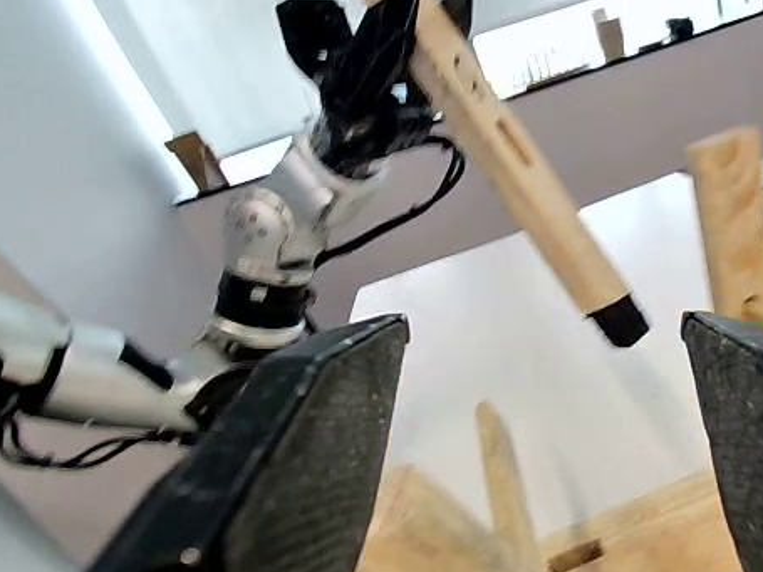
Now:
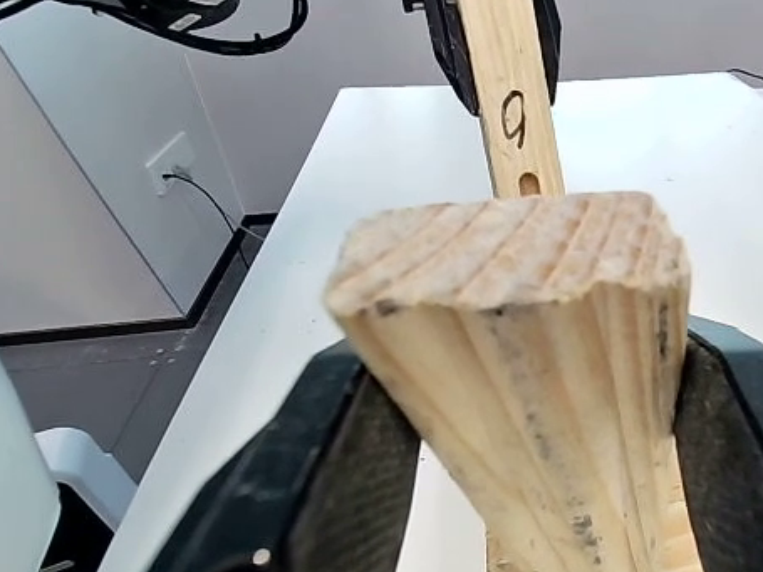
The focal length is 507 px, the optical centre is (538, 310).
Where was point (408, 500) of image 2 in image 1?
on the gripper
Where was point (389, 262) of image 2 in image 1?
moved
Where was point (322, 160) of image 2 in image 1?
hidden
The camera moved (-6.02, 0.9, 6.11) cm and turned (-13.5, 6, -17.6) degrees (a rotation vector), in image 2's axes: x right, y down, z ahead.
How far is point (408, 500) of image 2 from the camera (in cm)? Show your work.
Match in image 1: it moves with the camera, so can't triangulate
Estimated depth: about 8.1 cm
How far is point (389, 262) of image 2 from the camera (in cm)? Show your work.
Match in image 1: it moved, so can't triangulate
Estimated depth: about 6.8 cm
